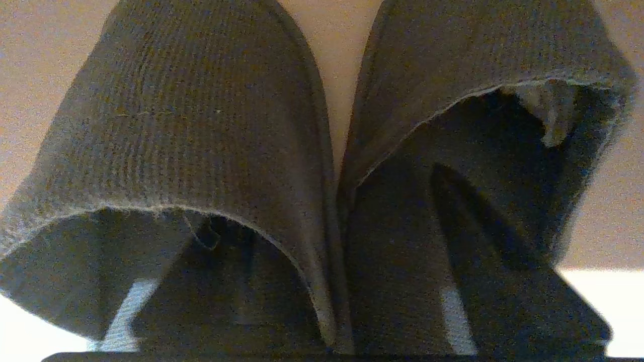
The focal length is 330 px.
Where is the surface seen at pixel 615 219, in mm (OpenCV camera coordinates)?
(135, 17, 148)

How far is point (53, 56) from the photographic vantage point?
15.4cm

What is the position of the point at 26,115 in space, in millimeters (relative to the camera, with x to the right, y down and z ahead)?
(-136, -31, 146)

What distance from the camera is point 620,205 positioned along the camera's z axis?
0.492 ft

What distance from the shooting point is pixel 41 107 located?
0.148 metres

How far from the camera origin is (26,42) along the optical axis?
0.508 feet

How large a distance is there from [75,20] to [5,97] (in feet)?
0.160

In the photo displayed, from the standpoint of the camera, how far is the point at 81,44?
15.5cm

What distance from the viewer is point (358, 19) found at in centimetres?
16.5

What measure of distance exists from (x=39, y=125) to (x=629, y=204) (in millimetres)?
276

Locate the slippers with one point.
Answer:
(202, 125)

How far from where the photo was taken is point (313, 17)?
16.5 centimetres

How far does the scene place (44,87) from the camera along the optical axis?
5.89 inches

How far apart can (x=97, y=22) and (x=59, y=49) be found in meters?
0.022
